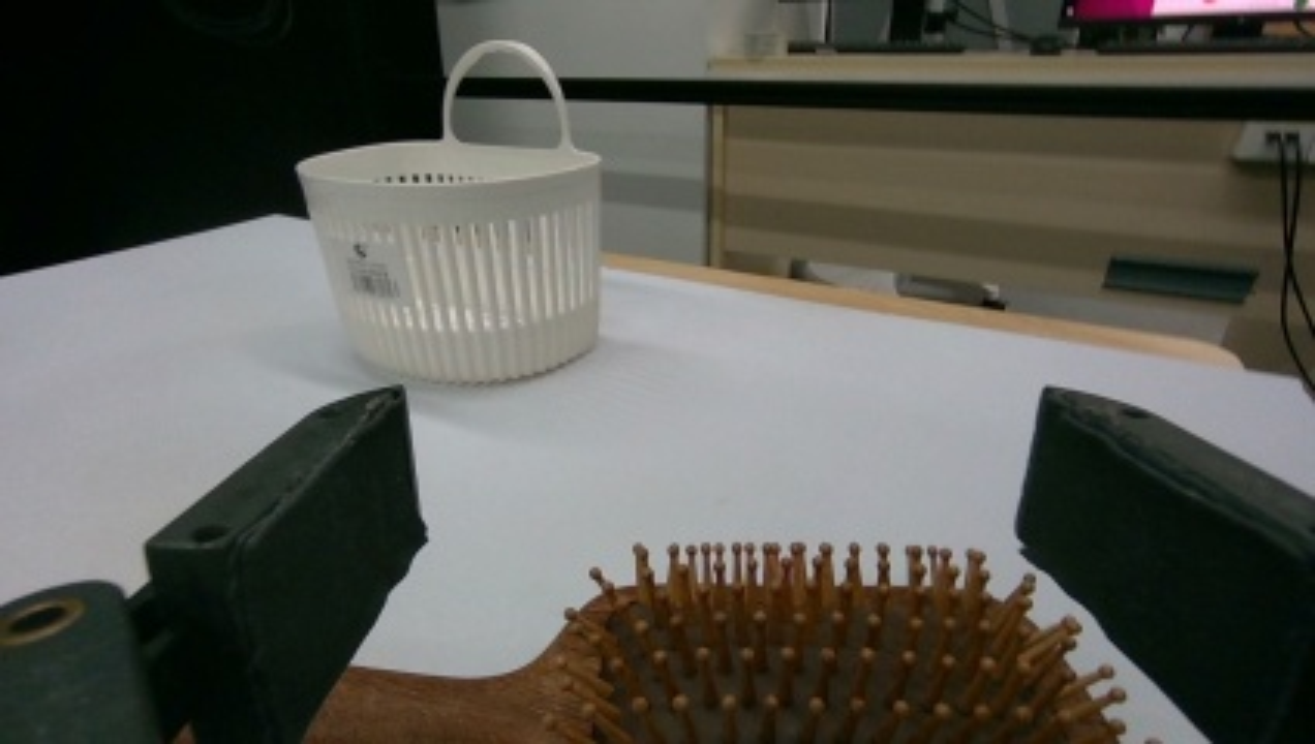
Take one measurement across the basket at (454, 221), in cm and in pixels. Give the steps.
True size ≈ 14.0 cm
Opposite edges: (323, 262), (597, 182)
Apparent size = sqrt((597 - 323)^2 + (262 - 182)^2) = 285 px
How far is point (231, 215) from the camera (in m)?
1.449
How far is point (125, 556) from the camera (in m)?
0.225
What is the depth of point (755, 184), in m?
1.490
